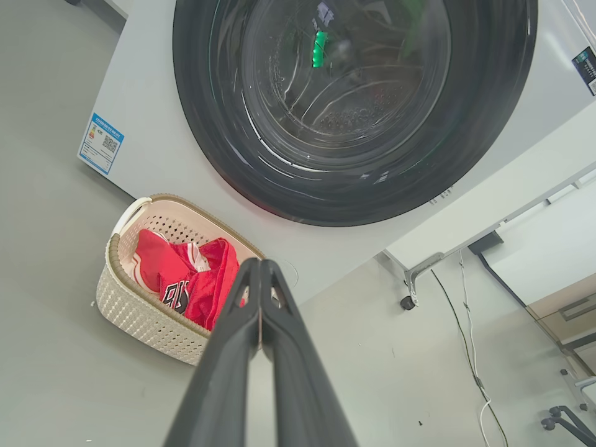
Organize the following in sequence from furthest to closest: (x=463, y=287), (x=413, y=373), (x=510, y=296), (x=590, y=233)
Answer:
(x=510, y=296)
(x=590, y=233)
(x=463, y=287)
(x=413, y=373)

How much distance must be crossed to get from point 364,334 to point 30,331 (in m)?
0.88

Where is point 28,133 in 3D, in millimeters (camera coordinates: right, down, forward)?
(-498, -170, 512)

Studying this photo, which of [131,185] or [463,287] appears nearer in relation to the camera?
[131,185]

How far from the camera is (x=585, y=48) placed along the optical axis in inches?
17.26

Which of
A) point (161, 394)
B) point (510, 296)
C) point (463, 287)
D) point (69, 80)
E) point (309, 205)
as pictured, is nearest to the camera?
point (161, 394)

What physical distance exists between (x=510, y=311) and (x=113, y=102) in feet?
12.58

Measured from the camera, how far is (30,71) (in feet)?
1.95

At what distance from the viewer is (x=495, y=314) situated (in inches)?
101.64

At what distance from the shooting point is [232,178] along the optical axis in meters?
0.53

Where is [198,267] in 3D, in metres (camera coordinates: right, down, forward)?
(-0.184, 0.083, 0.548)

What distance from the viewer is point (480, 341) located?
1.86 meters

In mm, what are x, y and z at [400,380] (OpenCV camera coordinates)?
(328, 501, 978)

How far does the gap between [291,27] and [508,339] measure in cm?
274.9

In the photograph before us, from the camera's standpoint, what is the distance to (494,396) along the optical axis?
1.51 m

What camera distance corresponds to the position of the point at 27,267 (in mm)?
388

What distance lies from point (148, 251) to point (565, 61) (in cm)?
67.7

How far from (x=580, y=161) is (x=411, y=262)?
67.9 centimetres

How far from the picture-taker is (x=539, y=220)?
305.1 cm

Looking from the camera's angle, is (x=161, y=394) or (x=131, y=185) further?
(x=131, y=185)

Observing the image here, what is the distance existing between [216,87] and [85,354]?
0.44 metres

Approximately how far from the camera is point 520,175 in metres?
1.17

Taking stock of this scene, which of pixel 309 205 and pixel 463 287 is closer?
pixel 309 205
